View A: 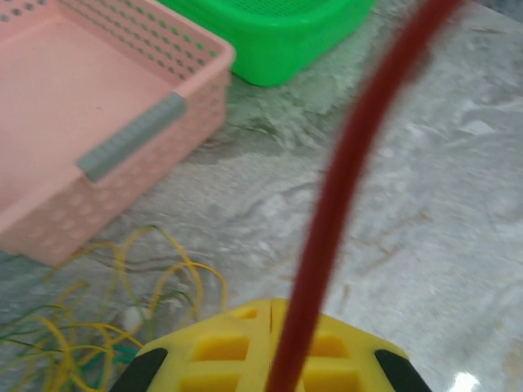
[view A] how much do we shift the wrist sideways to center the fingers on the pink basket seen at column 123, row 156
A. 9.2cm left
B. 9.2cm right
A
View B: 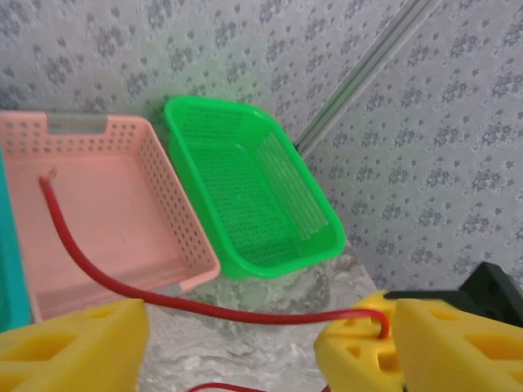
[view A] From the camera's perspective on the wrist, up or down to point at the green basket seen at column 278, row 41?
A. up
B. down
A
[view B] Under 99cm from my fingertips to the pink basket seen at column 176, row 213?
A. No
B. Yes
B
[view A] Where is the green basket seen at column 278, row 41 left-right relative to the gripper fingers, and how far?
0.7cm right
